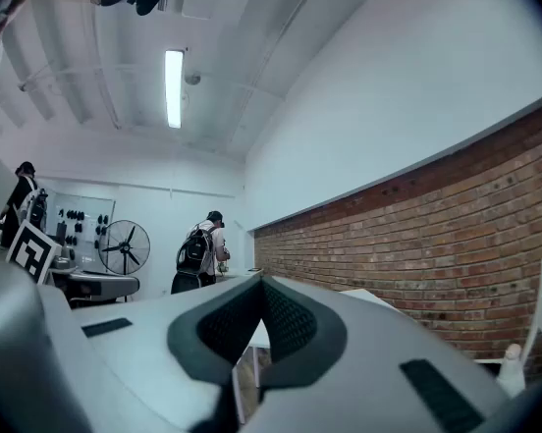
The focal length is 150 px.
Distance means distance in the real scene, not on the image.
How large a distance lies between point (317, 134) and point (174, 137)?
2.775 meters

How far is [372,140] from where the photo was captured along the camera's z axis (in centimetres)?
75.5

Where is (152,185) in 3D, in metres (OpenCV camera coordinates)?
(-2.167, -0.544, 2.208)

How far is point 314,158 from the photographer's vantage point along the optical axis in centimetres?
123.8

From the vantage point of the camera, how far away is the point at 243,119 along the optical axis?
6.940 feet

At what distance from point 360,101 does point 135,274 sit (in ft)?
11.522

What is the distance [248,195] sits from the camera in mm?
2786

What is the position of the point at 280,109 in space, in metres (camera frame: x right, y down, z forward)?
(0.149, -1.554, 1.834)

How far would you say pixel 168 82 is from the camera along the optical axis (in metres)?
1.104

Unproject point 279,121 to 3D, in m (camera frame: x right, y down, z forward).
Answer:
(0.128, -1.343, 1.841)

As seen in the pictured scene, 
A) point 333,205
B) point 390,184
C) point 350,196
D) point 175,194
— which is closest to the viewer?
point 390,184

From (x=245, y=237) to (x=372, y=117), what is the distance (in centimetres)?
256.7

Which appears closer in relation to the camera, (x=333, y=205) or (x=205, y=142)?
(x=333, y=205)

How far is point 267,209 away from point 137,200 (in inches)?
91.10

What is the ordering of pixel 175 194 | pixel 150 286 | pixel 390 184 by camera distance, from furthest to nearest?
1. pixel 175 194
2. pixel 150 286
3. pixel 390 184

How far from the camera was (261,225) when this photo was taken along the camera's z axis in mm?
2167

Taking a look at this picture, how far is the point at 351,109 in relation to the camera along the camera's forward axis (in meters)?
0.863

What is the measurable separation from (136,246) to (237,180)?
2.217 m

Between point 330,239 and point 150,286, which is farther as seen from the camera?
point 150,286

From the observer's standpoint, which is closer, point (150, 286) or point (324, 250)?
point (324, 250)

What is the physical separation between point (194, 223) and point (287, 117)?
228.9cm

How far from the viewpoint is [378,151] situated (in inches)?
28.77

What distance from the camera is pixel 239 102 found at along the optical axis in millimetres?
1820
